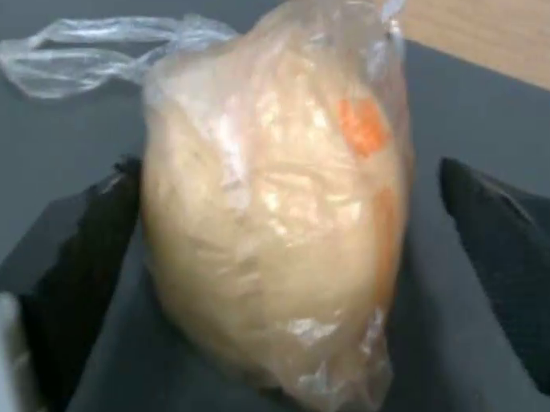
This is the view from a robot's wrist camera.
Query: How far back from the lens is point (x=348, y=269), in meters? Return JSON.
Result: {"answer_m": 0.091}
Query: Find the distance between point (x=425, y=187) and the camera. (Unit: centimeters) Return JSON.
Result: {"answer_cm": 15.3}
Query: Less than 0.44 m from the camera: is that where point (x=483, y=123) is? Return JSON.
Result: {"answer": true}
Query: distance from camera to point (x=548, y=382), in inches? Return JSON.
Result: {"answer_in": 3.3}
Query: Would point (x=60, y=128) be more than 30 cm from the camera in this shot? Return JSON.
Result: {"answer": false}
